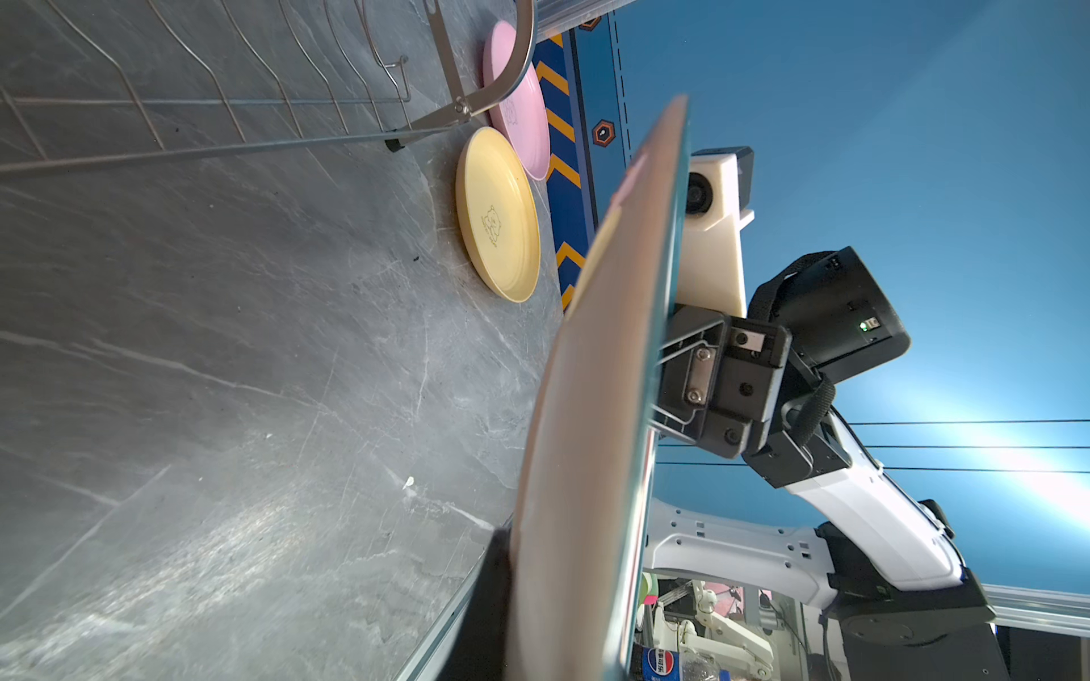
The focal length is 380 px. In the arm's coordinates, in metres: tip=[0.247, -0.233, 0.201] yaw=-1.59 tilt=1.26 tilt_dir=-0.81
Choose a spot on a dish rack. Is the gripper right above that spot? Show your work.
Dish rack: pixel (312, 46)
Going straight down, the gripper lands at: (134, 509)
Gap right in the image: about 0.036 m
Gap up in the image: about 0.284 m
Image right, in the arm's axes = (cos(yaw), sin(yaw)) = (cos(-1.59), sin(-1.59)) = (-0.019, -1.000)
Image up, in the arm's axes = (-sin(yaw), cos(yaw)) = (1.000, -0.019)
Move = gap right * image right + gap up * image up = 0.036 * (-0.019, -1.000) + 0.284 * (1.000, -0.019) = (0.283, -0.041) m
Target = tip + move = (0.247, -0.233) + (0.283, -0.041) = (0.530, -0.274) m
Distance to move = sqrt(0.283^2 + (-0.041)^2) = 0.286 m
Lined up (within 0.02 m)? 0.286 >= 0.02, so no
